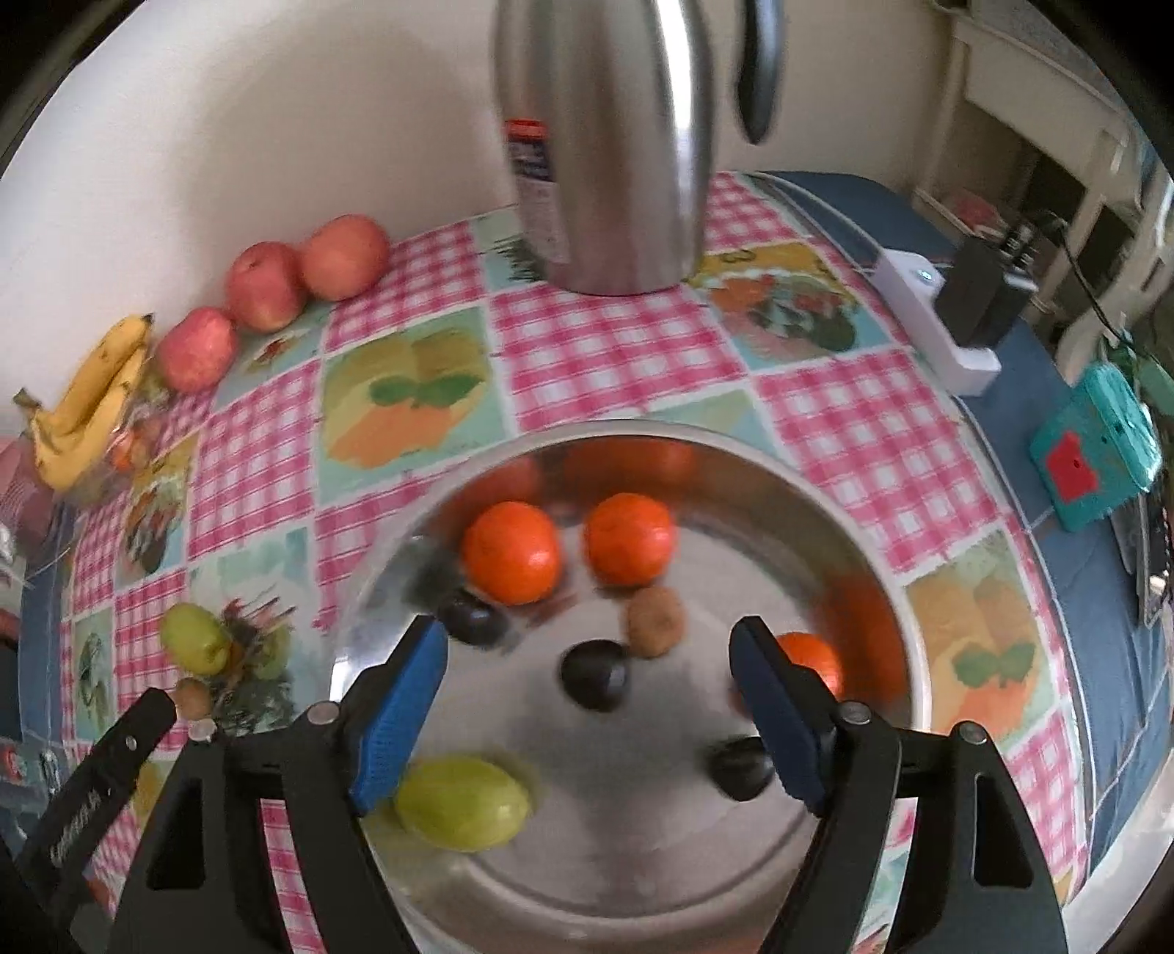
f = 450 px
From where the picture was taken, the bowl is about 5.3in away.
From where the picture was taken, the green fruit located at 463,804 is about 4.9in away.
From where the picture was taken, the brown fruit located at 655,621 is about 6.2in away.
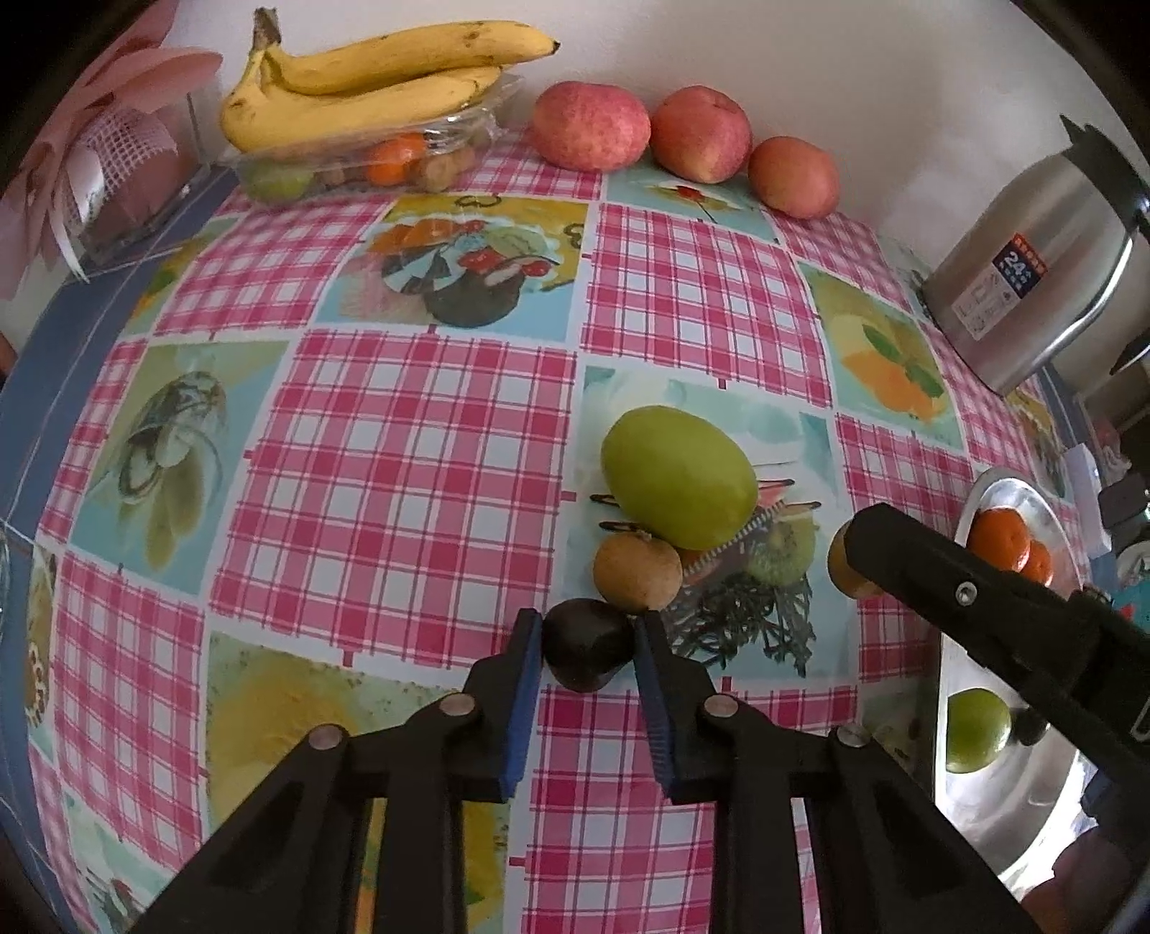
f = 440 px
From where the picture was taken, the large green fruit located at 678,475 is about 4.8in away.
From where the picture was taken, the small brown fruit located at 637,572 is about 4.8in away.
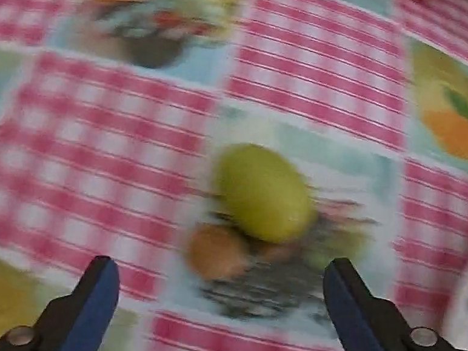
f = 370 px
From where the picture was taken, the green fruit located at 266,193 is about 6.4in away.
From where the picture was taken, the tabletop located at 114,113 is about 8.1in away.
